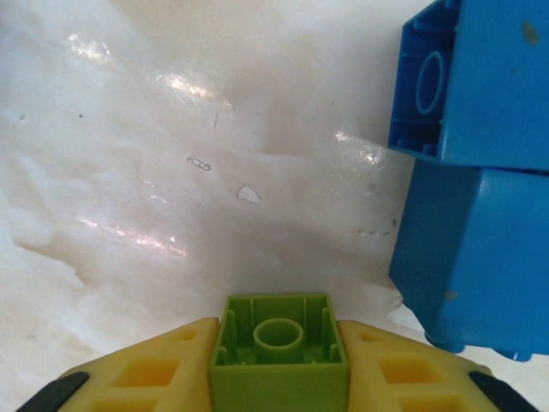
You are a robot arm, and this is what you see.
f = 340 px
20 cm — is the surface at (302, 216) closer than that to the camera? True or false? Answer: True.
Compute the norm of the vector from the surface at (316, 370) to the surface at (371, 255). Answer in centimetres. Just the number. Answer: 4
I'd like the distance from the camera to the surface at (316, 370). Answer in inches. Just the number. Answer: 3
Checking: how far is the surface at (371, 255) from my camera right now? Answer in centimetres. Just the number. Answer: 10
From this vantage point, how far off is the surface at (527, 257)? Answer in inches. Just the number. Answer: 3
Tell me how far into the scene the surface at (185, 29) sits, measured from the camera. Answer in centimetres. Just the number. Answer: 9
